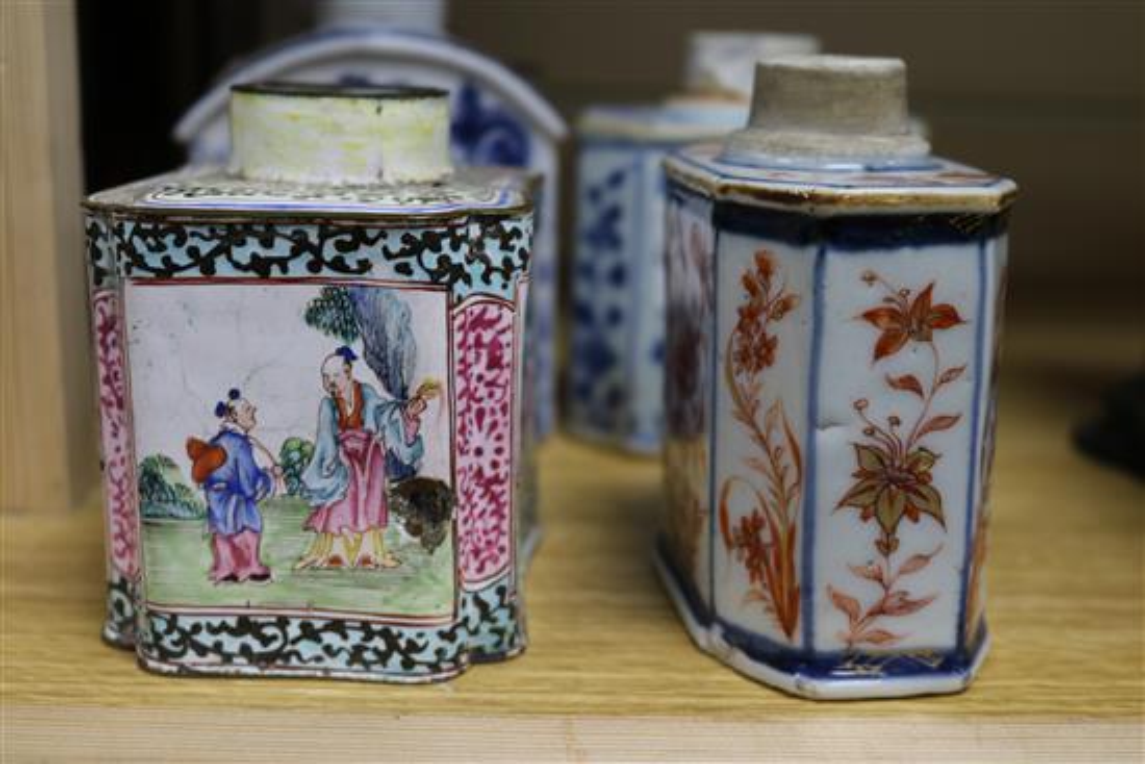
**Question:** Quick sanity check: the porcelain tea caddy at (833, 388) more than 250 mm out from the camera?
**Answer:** Yes

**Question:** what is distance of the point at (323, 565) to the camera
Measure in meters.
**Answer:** 0.434 m

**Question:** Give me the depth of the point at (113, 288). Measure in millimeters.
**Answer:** 431 mm

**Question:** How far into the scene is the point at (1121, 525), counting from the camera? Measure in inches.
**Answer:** 21.2 in

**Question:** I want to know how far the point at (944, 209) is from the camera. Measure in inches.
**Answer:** 16.3 in

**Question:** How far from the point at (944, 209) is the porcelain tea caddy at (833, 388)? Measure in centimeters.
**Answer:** 3.9 cm

